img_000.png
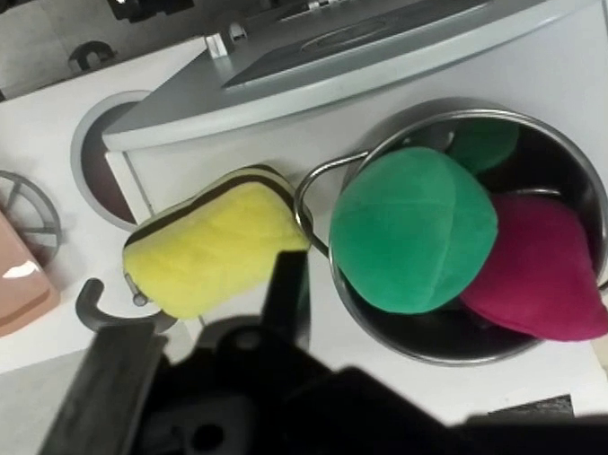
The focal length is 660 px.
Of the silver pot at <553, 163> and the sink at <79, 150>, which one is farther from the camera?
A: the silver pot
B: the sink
B

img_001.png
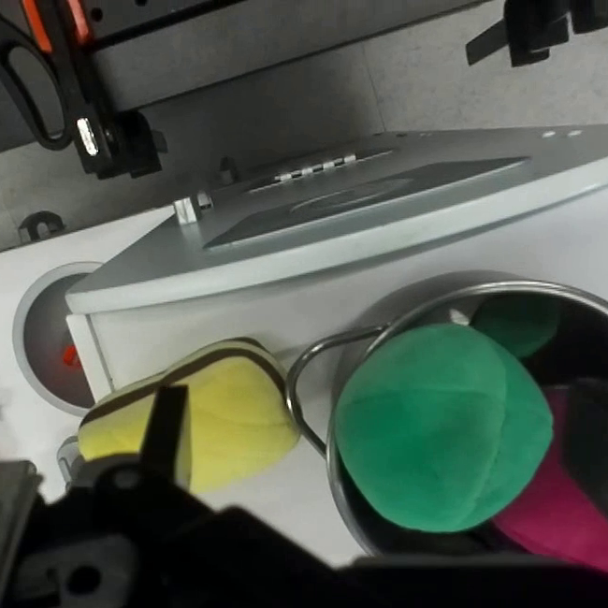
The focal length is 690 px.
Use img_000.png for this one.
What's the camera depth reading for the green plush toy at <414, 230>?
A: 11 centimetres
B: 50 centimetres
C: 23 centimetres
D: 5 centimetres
C

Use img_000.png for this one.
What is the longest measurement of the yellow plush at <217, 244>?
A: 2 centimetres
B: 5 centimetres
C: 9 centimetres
C

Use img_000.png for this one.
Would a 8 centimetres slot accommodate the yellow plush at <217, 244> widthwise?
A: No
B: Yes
B

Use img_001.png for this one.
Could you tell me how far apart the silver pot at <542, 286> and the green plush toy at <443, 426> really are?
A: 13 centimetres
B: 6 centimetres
B

